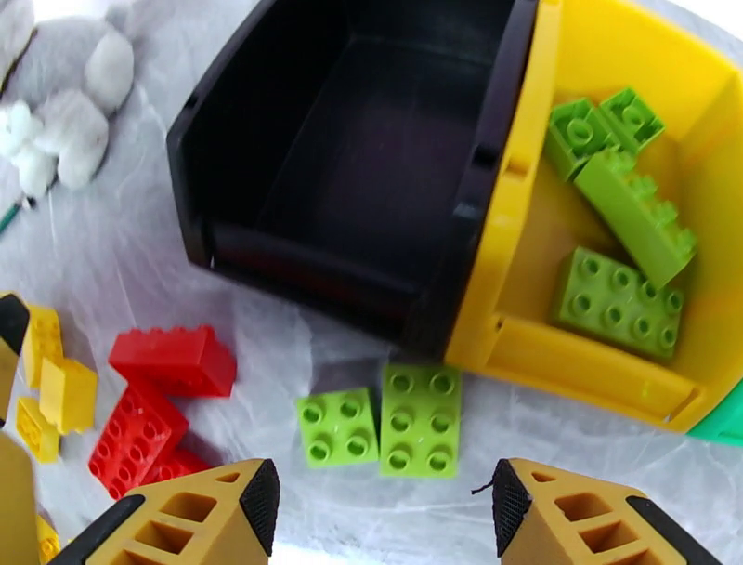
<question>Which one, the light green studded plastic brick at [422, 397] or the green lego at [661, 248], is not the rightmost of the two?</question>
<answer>the light green studded plastic brick</answer>
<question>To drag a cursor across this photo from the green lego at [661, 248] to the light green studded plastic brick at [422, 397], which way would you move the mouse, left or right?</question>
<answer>left</answer>
